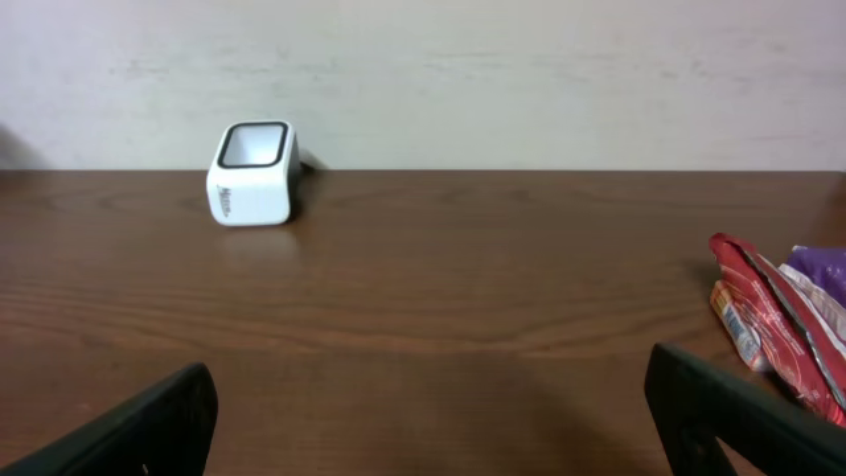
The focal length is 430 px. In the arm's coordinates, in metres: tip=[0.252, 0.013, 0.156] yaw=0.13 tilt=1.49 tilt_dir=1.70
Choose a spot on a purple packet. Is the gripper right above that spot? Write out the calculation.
Purple packet: at (817, 262)
Where the gripper would land: below the image
Gap right in the image ~ 0.304 m
Gap up in the image ~ 0.210 m
Image right, in the arm's axes = (cos(yaw), sin(yaw)) = (cos(0.13), sin(0.13)) = (0.992, 0.130)
Image up, in the arm's axes = (-sin(yaw), cos(yaw)) = (-0.130, 0.992)
Move = gap right * image right + gap up * image up = 0.304 * (0.992, 0.130) + 0.210 * (-0.130, 0.992) = (0.274, 0.248) m
New position = tip + move = (0.252, 0.013) + (0.274, 0.248) = (0.526, 0.261) m
Length of the move = sqrt(0.274**2 + 0.248**2) = 0.370 m
Lined up (within 0.02 m)? 0.370 >= 0.02, so no
